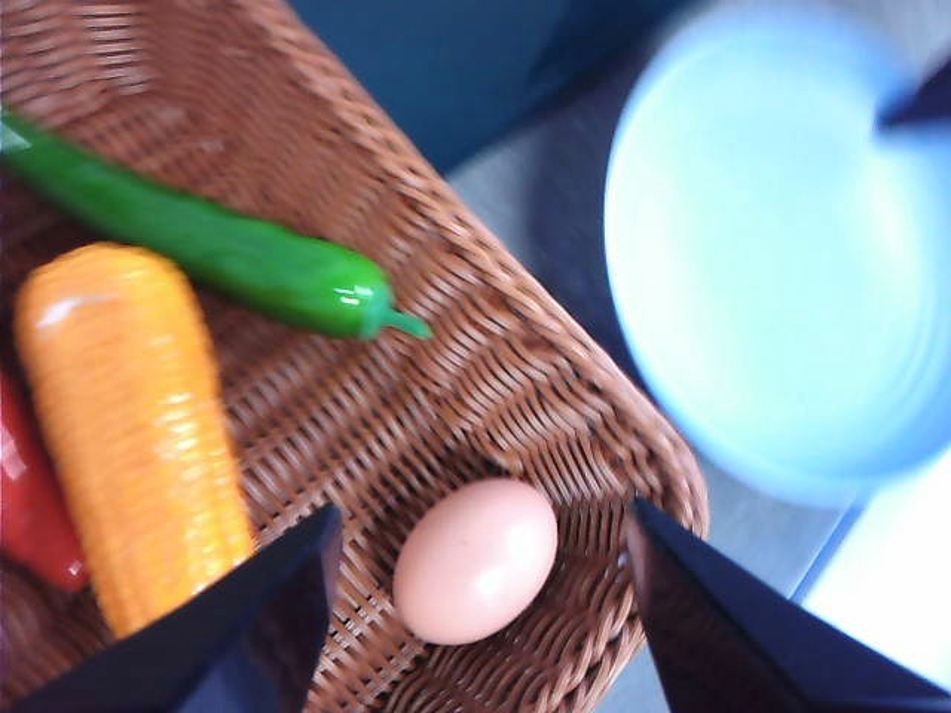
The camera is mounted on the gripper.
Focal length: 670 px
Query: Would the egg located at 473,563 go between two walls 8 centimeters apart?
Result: Yes
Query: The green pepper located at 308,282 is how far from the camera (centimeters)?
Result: 22.2 centimeters
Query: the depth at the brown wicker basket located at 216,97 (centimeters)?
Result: 25.0 centimeters
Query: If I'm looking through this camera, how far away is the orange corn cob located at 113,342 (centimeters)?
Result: 18.9 centimeters
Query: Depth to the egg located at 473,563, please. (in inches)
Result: 8.1 inches
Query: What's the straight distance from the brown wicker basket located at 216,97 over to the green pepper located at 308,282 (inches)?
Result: 3.4 inches
